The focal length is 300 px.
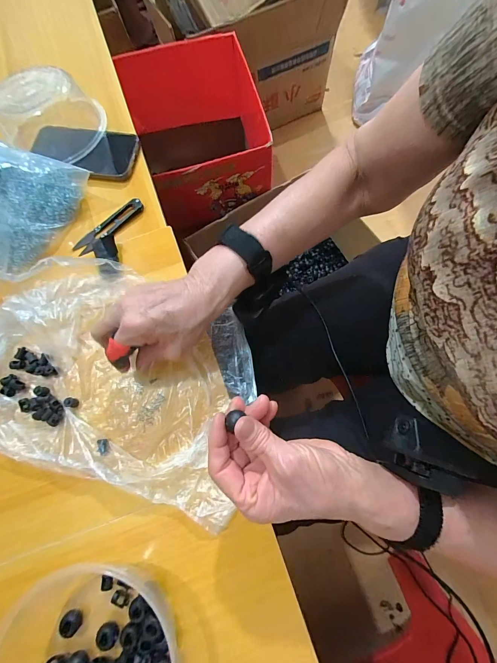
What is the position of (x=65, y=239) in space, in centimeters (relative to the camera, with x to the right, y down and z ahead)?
(-23.0, -11.6, 37.8)

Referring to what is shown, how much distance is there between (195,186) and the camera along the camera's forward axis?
25.05 inches

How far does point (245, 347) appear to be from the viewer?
332 mm

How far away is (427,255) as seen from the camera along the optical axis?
20.7 cm

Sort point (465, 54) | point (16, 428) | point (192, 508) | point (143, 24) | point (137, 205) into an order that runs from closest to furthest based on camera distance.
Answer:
point (465, 54) → point (192, 508) → point (16, 428) → point (137, 205) → point (143, 24)

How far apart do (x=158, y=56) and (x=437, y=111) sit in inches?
30.09

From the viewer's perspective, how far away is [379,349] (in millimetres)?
427

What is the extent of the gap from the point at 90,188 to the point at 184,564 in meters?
0.451

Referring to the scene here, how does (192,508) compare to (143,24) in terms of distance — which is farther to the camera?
(143,24)

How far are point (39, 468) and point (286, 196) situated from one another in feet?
1.219

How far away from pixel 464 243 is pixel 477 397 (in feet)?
0.321

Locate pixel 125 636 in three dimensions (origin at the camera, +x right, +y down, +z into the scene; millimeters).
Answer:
(-104, 258, 254)

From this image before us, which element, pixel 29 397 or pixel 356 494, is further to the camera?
pixel 29 397

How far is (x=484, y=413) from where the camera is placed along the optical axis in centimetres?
19.1

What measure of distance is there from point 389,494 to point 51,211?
1.524ft

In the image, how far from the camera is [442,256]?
0.195 metres

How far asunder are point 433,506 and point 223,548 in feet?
0.605

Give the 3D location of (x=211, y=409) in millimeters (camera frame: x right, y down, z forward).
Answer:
(-38, 81, 311)

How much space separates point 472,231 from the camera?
178 millimetres

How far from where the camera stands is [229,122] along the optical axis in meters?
0.860

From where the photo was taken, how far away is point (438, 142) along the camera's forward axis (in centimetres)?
22.9

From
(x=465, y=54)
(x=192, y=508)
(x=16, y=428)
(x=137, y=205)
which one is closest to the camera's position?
(x=465, y=54)

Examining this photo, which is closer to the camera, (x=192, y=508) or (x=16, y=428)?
(x=192, y=508)
